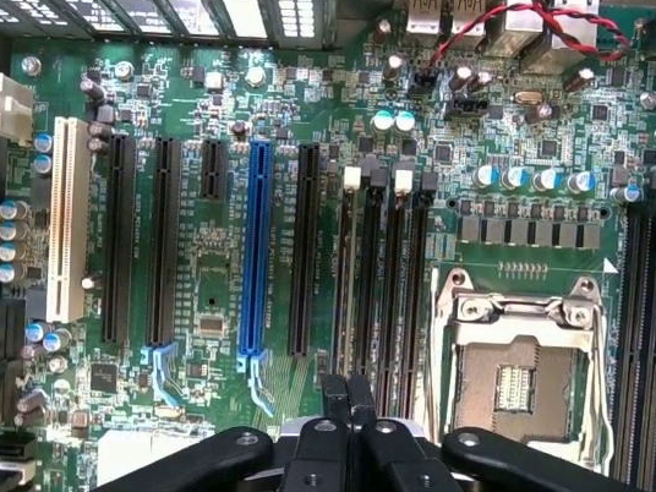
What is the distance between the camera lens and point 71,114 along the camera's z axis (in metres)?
0.21

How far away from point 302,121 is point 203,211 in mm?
58

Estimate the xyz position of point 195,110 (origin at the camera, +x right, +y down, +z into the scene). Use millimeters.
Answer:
(-58, -59, 210)

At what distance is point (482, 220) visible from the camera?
210 millimetres

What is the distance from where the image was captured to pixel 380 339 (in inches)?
8.29

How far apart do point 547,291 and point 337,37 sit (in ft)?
0.47

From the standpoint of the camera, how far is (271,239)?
211 mm

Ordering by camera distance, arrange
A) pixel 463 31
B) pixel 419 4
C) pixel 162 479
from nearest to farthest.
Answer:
pixel 162 479 < pixel 463 31 < pixel 419 4

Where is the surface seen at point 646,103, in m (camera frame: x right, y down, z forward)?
(0.137, -0.061, 0.213)

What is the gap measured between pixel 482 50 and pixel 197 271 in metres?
0.15

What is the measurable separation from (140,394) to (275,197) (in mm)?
107

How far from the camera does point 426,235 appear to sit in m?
0.21

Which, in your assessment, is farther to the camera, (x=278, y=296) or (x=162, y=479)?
(x=278, y=296)

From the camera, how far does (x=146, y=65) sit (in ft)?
0.68

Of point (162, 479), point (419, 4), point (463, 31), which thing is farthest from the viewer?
point (419, 4)

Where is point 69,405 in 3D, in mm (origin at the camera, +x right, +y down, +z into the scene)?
(-117, 72, 210)

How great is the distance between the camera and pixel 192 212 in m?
0.21

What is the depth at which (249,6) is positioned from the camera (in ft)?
0.58

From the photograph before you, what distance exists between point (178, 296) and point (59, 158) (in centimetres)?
7.6

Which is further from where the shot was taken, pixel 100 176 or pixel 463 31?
pixel 100 176

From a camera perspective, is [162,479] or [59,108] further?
[59,108]

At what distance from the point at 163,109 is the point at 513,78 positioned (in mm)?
153

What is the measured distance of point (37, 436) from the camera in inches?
8.24
